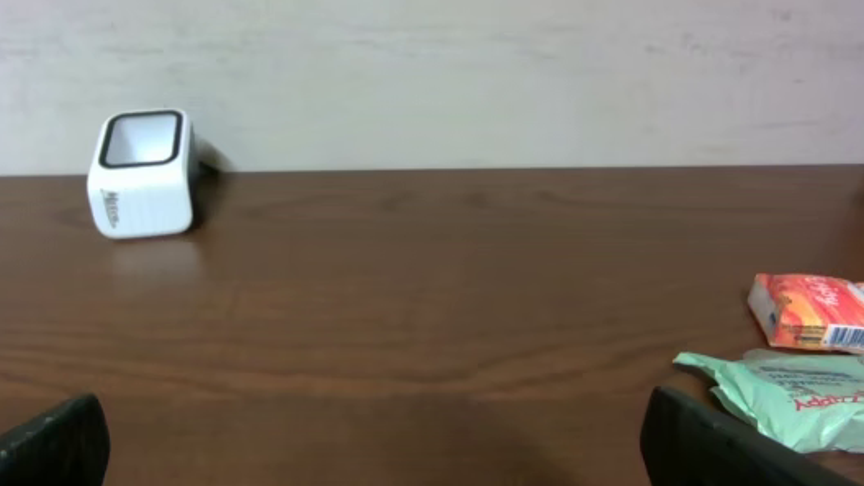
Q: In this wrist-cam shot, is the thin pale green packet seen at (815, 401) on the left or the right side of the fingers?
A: right
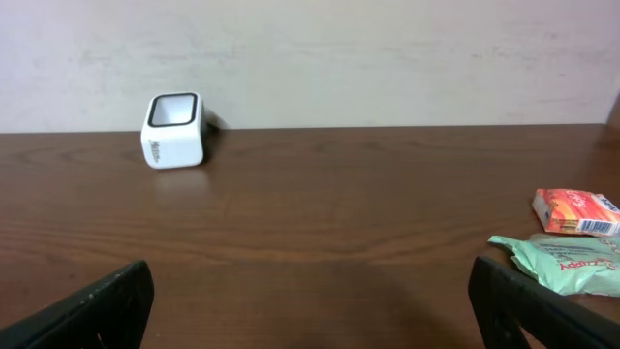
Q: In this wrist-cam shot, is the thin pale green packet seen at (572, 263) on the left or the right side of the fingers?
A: right
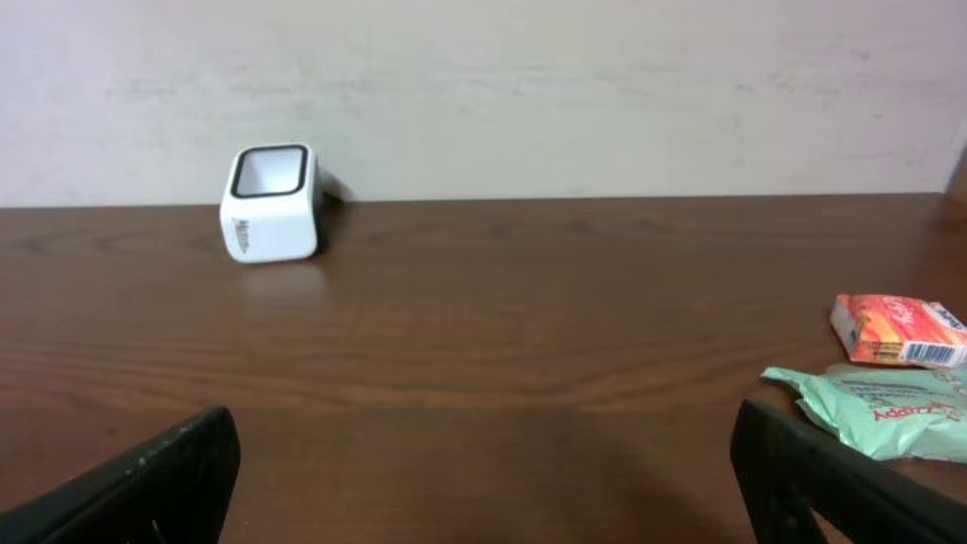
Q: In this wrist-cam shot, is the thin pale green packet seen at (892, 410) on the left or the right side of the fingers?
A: right
